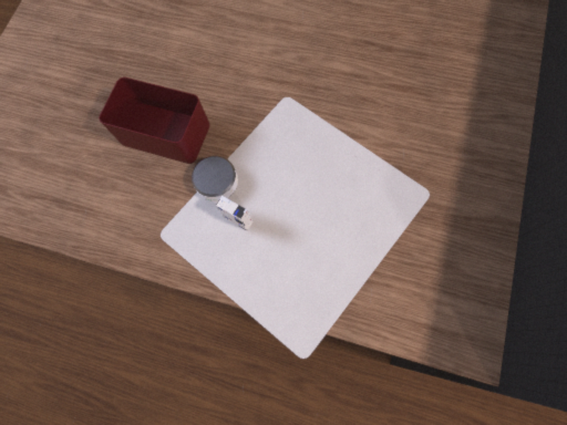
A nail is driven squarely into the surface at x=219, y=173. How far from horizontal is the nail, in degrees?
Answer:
90 deg.
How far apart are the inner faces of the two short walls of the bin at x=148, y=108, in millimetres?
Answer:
167 millimetres.
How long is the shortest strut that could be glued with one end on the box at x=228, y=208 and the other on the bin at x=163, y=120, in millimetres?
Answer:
127 millimetres.
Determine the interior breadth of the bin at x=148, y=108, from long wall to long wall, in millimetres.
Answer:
101 millimetres.
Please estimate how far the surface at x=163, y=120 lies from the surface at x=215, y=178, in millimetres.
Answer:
198 millimetres.
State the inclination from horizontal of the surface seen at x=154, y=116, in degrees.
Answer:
0 deg.
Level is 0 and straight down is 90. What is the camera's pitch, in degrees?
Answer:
72 deg.
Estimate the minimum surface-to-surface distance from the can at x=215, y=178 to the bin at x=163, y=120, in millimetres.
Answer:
24 millimetres.
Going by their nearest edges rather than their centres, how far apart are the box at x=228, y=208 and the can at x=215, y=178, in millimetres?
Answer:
20 millimetres.
